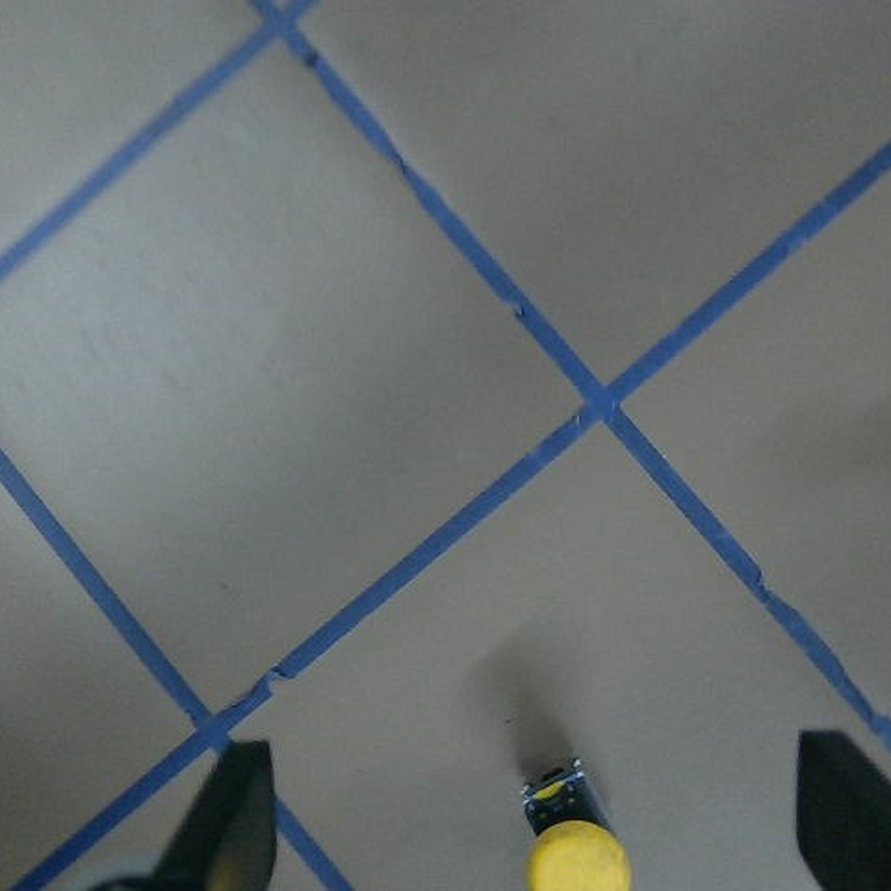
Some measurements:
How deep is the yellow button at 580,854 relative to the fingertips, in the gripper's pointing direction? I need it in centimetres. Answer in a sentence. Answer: The gripper's remaining advance to be level with the yellow button at 580,854 is 15.4 cm.
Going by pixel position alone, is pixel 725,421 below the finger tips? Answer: No.
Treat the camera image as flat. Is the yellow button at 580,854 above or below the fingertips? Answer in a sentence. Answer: In the camera image, the yellow button at 580,854 is below the fingertips.
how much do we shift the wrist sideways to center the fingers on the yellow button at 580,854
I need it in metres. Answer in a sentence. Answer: The left/right gap between the gripper fingers and the yellow button at 580,854 measures 0.031 m right.
